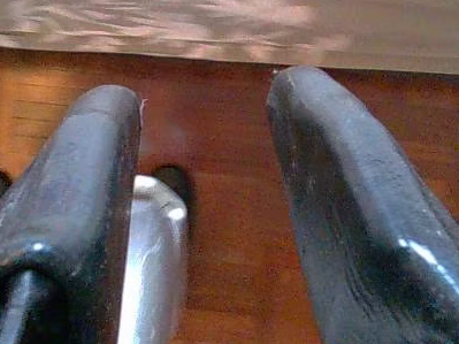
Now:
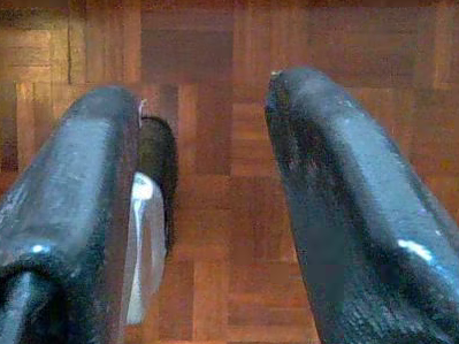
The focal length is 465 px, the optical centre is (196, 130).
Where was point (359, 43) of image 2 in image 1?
[220, 130]
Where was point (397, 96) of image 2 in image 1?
[254, 181]
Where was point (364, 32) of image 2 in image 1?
[224, 121]
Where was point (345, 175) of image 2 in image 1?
on the gripper
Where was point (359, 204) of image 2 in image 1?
on the gripper
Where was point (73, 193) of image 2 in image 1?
on the gripper
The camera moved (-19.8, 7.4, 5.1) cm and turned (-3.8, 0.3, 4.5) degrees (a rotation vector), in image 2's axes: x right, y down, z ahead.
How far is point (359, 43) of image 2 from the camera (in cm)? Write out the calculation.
In image 1: (220, 130)
Lens distortion: small
Corrected for the turn = (220, 130) rotated by (3.8, -0.3, -4.5) degrees = (216, 97)
Parallax in x = 216 - 359 = -143 px
Pixels from centre = 216 - 196 = 20 px
Depth = (focal length * move right - pixels from centre * move ahead) / parallax = (465 * (-19.8) - 20 * 5.1) / (-143) = (-9207 - 102) / (-143) = -9309 / (-143) = 65.1 cm
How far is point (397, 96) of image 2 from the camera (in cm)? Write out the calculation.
In image 1: (254, 181)
Lens distortion: small
Corrected for the turn = (254, 181) rotated by (3.8, -0.3, -4.5) degrees = (254, 145)
Parallax in x = 254 - 397 = -143 px
Pixels from centre = 254 - 196 = 58 px
Depth = (focal length * move right - pixels from centre * move ahead) / parallax = (465 * (-19.8) - 58 * 5.1) / (-143) = (-9207 - 295.8) / (-143) = -9502.8 / (-143) = 66.5 cm
